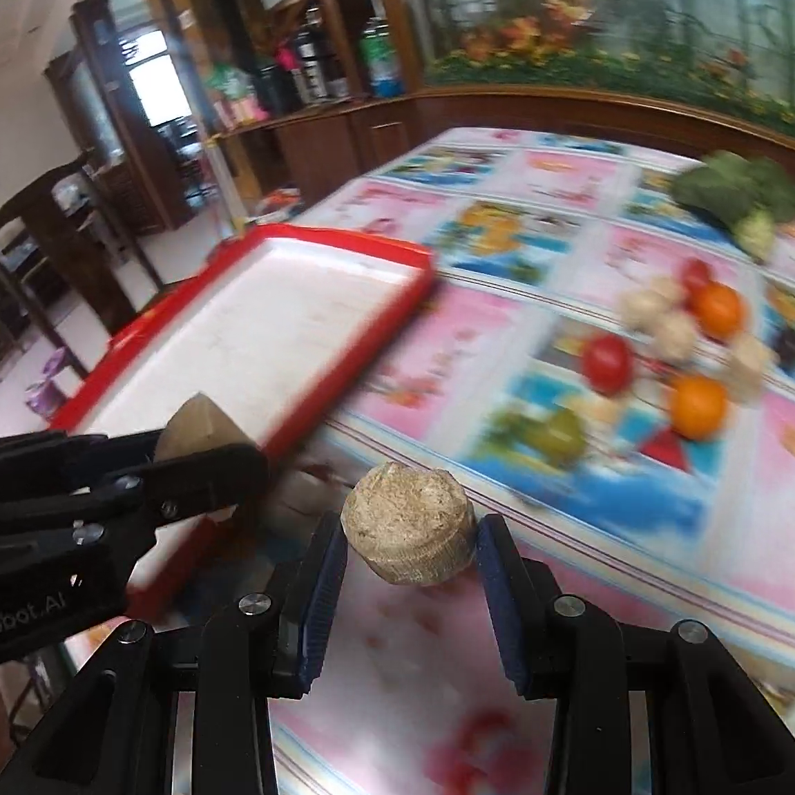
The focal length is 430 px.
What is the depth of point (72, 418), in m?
0.264
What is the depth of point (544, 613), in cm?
7.5
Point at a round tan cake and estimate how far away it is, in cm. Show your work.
Location: (408, 521)
Opposite edges: (341, 519), (473, 529)
Apparent size = sqrt((473 - 341)**2 + (529 - 519)**2) = 132 px
Physical size ~ 3.9 cm
Distance from the camera = focal length * physical size / apparent size = 430 * 3.9 / 132 = 12.7 cm
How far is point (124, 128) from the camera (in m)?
2.263
